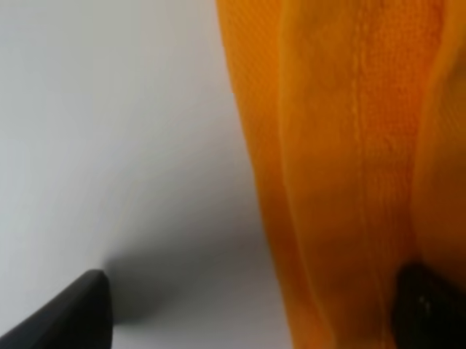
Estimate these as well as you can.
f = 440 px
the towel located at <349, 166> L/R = right
